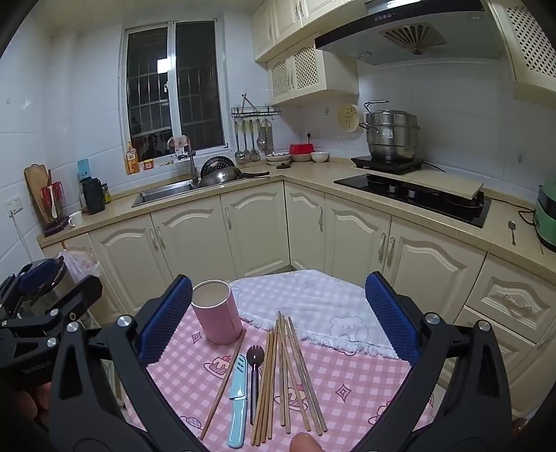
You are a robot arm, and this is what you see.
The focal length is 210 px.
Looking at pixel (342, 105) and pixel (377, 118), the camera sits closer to pixel (377, 118).
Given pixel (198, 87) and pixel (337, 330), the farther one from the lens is pixel (198, 87).
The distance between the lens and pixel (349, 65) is 1.172 metres.
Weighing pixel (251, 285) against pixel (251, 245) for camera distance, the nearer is pixel (251, 285).
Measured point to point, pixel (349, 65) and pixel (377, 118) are 0.647 metres apart.
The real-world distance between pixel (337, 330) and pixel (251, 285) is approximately 0.251 metres.
